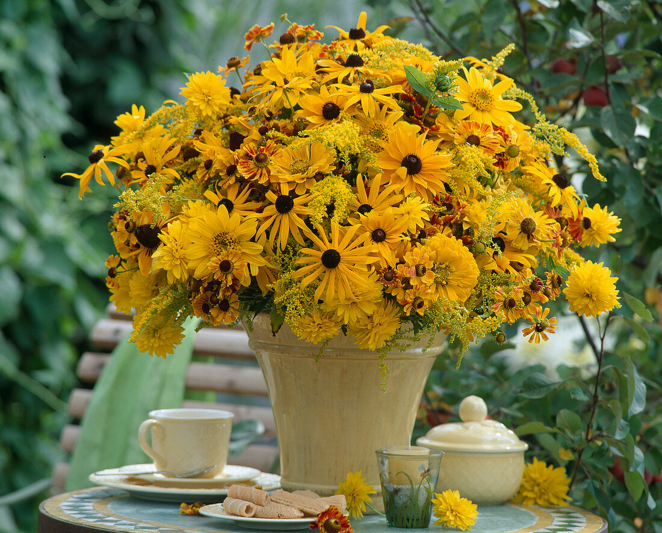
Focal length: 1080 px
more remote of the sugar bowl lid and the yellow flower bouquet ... sugar bowl lid
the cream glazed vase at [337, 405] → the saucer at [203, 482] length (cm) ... 19.2
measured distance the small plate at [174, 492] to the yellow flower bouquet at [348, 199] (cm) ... 36.8
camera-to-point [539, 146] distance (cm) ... 105.5
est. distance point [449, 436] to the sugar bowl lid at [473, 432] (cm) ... 2.6
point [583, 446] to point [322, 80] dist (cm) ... 49.7
